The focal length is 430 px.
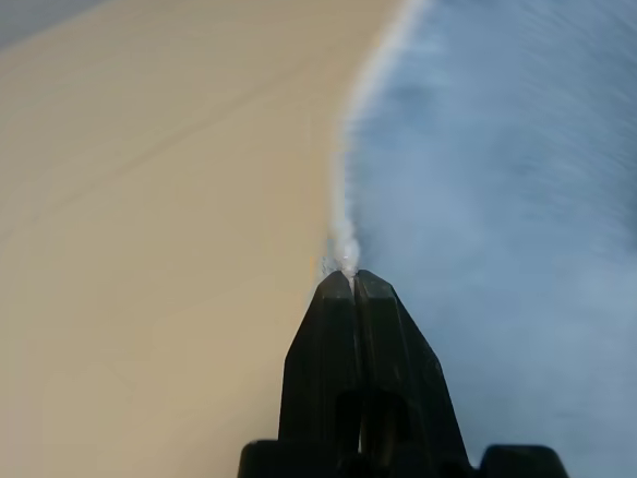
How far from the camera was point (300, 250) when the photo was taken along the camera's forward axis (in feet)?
0.846

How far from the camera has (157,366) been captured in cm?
22.9

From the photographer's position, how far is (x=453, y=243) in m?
0.214

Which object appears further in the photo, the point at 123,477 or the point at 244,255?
the point at 244,255

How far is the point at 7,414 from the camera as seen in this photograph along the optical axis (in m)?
0.233

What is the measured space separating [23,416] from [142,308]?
3.26 inches

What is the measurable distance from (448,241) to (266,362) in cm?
10.9

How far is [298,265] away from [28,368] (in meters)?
0.173

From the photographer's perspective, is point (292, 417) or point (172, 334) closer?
point (292, 417)

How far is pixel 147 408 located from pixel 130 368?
2.9 cm

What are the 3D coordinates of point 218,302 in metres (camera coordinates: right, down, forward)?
(-0.058, 0.037, 0.247)

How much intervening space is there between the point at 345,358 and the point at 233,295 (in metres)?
0.175

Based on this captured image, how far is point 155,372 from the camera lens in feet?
0.743

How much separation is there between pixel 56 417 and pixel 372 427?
216 millimetres

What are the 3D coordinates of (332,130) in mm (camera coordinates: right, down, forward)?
(10, -83, 330)

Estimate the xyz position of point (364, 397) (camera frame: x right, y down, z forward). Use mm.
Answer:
(8, 29, 78)

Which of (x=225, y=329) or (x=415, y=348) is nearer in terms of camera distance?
(x=415, y=348)

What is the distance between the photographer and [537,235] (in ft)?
0.693

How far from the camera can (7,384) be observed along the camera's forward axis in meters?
0.247

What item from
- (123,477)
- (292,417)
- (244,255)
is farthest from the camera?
(244,255)

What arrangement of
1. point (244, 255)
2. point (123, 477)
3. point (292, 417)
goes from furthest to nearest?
1. point (244, 255)
2. point (123, 477)
3. point (292, 417)

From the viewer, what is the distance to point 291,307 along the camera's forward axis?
0.232 meters

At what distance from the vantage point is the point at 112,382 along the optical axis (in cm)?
22.9
